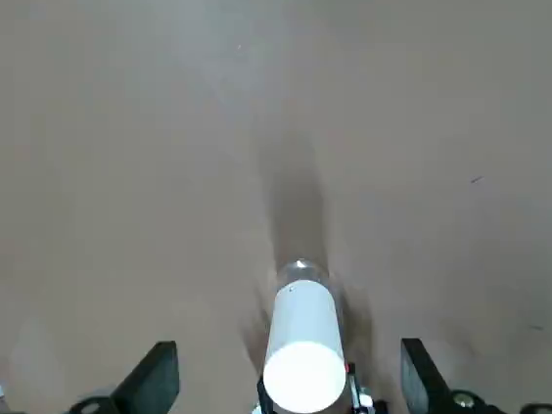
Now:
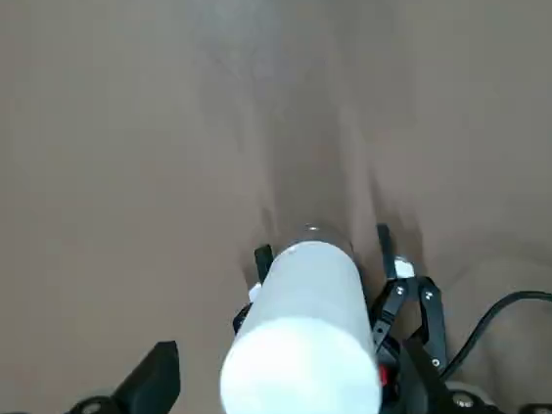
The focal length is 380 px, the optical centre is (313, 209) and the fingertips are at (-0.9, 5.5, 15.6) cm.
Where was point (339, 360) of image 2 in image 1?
[332, 370]
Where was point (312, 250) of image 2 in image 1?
[304, 287]
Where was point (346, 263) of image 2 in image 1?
[328, 298]
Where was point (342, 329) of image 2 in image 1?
[333, 351]
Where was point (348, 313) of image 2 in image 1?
[335, 339]
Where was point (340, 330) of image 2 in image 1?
[332, 354]
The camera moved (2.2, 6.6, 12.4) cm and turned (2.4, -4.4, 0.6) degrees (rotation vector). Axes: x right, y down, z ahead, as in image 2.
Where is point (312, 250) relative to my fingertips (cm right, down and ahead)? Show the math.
Match in image 1: (304, 287)
Lens distortion: small
Without the rotation = (304, 287) rotated by (-2.4, 4.4, -0.6) degrees = (334, 304)
Disparity in y = 304 - 250 = 54 px
Pixels from centre = 304 - 209 = 95 px
Depth = (focal length * move down - pixels from centre * move ahead) / disparity = (380 * 6.6 - 95 * 12.4) / 54 = (2508 - 1178) / 54 = 1330 / 54 = 24.6 cm
Right of the camera = (x - centre x) * depth / focal length = (312 - 313) * 24.6 / 380 = -0.1 cm
Down from the camera = (y - centre y) * depth / focal length = (250 - 209) * 24.6 / 380 = 2.7 cm
Offset = (right, down, depth) - fingertips = (-0.1, 2.7, 24.6) - (-0.9, 5.5, 15.6) = (0.8, -2.8, 9.0) cm
Between the fingers? no
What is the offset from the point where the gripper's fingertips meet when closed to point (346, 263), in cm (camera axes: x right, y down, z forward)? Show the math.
Match in image 1: (328, 298)
Lens distortion: small
Without the rotation = (328, 298) rotated by (-2.4, 4.4, -0.6) degrees = (359, 315)
Disparity in y = 315 - 263 = 52 px
Pixels from centre = 315 - 209 = 106 px
Depth = (focal length * move down - pixels from centre * move ahead) / disparity = (380 * 6.6 - 106 * 12.4) / 52 = (2508 - 1314.4) / 52 = 1193.6 / 52 = 23.0 cm
Right of the camera = (x - centre x) * depth / focal length = (346 - 313) * 23.0 / 380 = 2.0 cm
Down from the camera = (y - centre y) * depth / focal length = (263 - 209) * 23.0 / 380 = 3.3 cm
Offset = (right, down, depth) - fingertips = (2.0, 3.3, 23.0) - (-0.9, 5.5, 15.6) = (2.9, -2.2, 7.4) cm
Between the fingers? no
